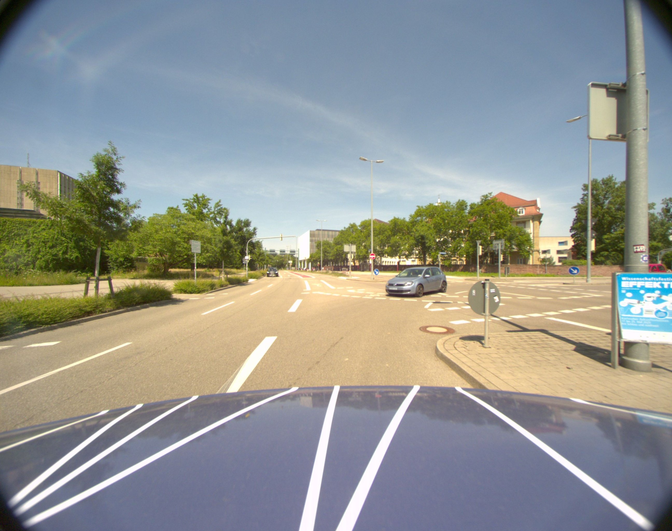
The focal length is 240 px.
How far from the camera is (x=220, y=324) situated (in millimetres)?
7174

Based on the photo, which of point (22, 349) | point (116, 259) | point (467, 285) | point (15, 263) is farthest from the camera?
point (116, 259)

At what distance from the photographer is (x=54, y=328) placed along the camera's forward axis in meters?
6.44

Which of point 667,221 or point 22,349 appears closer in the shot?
point 22,349

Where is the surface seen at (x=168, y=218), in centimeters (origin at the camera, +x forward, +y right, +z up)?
(2607, -1860, 543)

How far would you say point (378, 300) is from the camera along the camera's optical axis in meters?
11.5

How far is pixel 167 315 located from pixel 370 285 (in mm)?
14579

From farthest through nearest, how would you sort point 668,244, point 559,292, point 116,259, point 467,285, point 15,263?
point 668,244
point 116,259
point 15,263
point 467,285
point 559,292

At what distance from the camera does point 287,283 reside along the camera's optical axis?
950 inches

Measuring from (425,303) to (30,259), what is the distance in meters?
35.6

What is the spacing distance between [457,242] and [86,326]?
61.7 metres

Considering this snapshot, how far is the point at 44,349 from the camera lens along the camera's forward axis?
521cm

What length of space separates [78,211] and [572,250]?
4390 inches

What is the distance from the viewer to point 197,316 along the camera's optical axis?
8.40 m

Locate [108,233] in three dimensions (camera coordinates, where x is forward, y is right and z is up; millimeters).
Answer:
(8598, -8324, 1267)

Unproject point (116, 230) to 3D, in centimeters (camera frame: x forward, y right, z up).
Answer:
(846, -792, 134)

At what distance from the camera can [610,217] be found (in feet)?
172

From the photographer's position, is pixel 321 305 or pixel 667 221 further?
pixel 667 221

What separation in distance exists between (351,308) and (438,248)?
60.9 metres

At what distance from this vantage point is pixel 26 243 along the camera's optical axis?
22.6 metres

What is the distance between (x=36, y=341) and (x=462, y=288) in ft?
61.5

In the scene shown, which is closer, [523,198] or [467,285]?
[467,285]

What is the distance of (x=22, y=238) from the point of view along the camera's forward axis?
2285 centimetres
